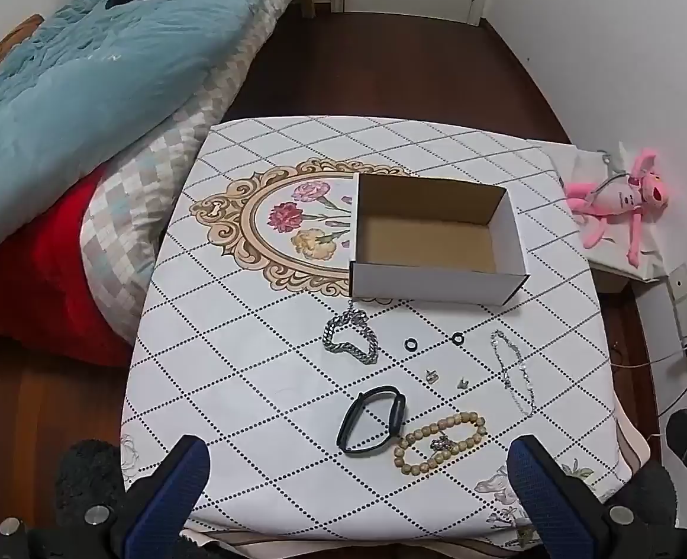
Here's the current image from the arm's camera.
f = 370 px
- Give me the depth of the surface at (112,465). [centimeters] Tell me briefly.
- Roughly 29.7cm from the viewpoint.
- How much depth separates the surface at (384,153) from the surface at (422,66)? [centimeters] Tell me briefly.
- By about 99.0cm.
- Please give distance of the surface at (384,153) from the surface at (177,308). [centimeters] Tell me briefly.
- 35.2cm
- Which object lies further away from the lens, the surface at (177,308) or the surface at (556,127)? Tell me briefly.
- The surface at (556,127) is more distant.
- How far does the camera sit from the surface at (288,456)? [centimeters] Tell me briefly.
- Somewhere near 31.3cm.
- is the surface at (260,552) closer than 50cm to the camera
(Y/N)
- Y.
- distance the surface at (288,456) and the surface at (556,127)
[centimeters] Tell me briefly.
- They're about 153.2cm apart.
